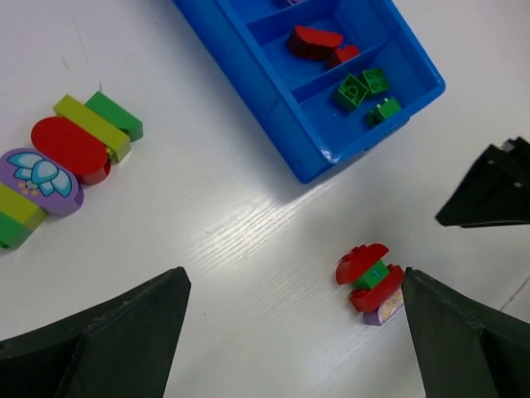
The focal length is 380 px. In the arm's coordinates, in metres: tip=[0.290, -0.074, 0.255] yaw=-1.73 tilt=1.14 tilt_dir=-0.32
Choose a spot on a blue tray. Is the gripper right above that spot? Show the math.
Blue tray: pixel (286, 90)
Spot straight below the gripper: (225, 306)
Offset right in the picture: about 0.040 m
Offset up in the picture: about 0.198 m
Picture right, in the arm's axes = (cos(yaw), sin(yaw)) = (cos(-1.73), sin(-1.73)) = (-0.159, -0.987)
Picture up, in the arm's axes = (-sin(yaw), cos(yaw)) = (0.987, -0.159)
Move = offset right * picture right + offset up * picture up = 0.040 * (-0.159, -0.987) + 0.198 * (0.987, -0.159) = (0.189, -0.071) m
Goal = tip + move = (0.290, -0.074) + (0.189, -0.071) = (0.479, -0.145) m
Length of the move = sqrt(0.189^2 + (-0.071)^2) = 0.202 m
Lined up (within 0.02 m)? 0.202 >= 0.02, so no
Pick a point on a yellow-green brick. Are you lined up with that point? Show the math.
Yellow-green brick: pixel (69, 108)
Spot straight below the gripper: (225, 306)
Offset right in the picture: about -0.150 m
Offset up in the picture: about 0.171 m
Picture right, in the arm's axes = (cos(yaw), sin(yaw)) = (cos(-1.73), sin(-1.73)) = (-0.159, -0.987)
Picture up, in the arm's axes = (-sin(yaw), cos(yaw)) = (0.987, -0.159)
Move = offset right * picture right + offset up * picture up = -0.150 * (-0.159, -0.987) + 0.171 * (0.987, -0.159) = (0.193, 0.121) m
Goal = tip + move = (0.290, -0.074) + (0.193, 0.121) = (0.483, 0.047) m
Length of the move = sqrt(0.193^2 + 0.121^2) = 0.228 m
Lined up (within 0.02 m)? 0.228 >= 0.02, so no
